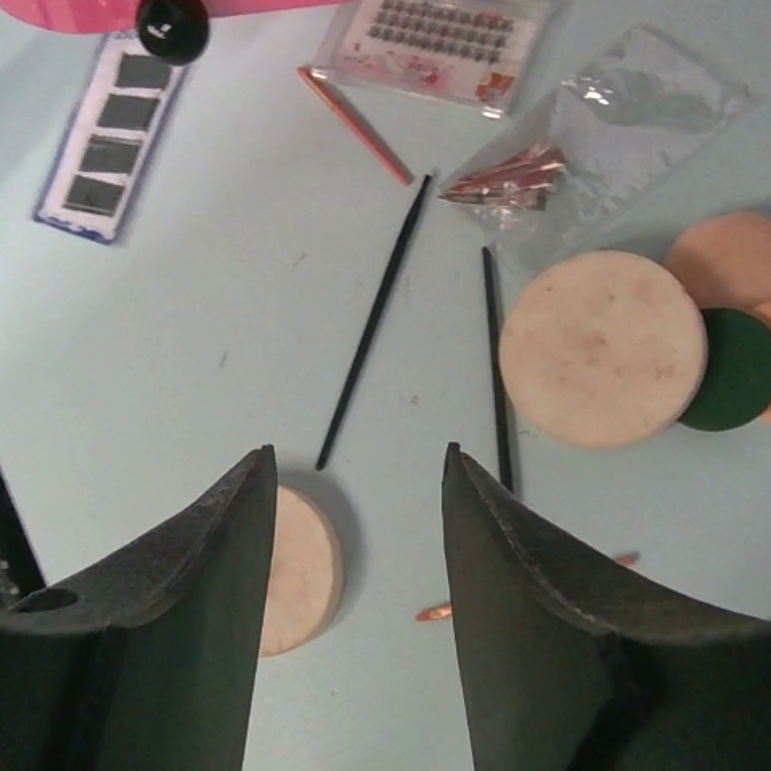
Suppose the lens is sharp at the distance of the palette. Is the dark-green round blurry from being behind the focus or in front of the focus?
=> in front of the focus
To get the dark-green round sliding toward the palette, which side of it do I hit, left or right, camera view?
=> right
Relative to the dark-green round, does the palette belong to the background or the foreground of the shot?
=> the background
After swapping the dark-green round with the palette, is the dark-green round on the right or left side of the palette, as seen by the camera?
=> left
